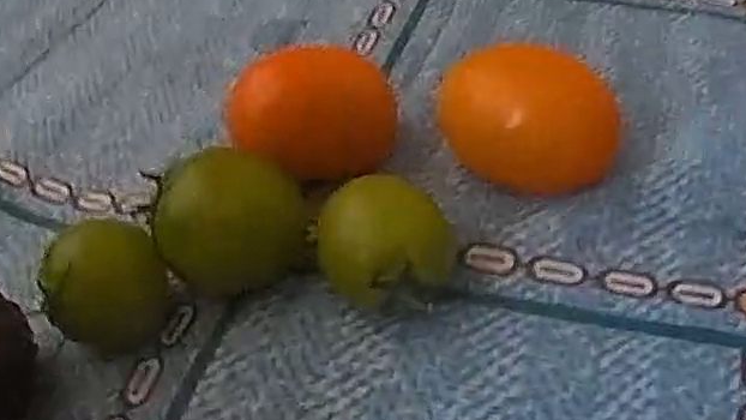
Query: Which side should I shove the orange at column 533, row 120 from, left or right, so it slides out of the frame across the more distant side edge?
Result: right
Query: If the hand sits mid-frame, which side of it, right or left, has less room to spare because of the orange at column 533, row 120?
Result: right
